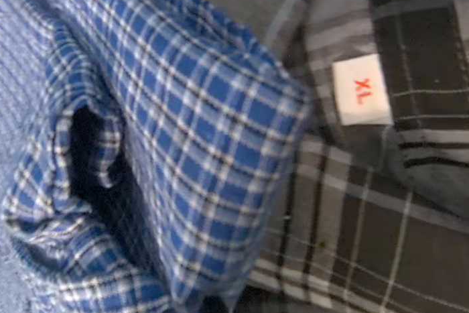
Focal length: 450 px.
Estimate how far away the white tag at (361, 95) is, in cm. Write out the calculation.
True size ~ 2.1 cm
Edge pixels: (354, 58), (367, 123)
Apparent size = sqrt((367 - 354)**2 + (123 - 58)**2) = 66 px
Distance from the camera = focal length * true size / apparent size = 450 * 2.1 / 66 = 14.3 cm
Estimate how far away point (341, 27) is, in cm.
15.0
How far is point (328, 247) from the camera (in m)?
0.143
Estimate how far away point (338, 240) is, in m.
0.141
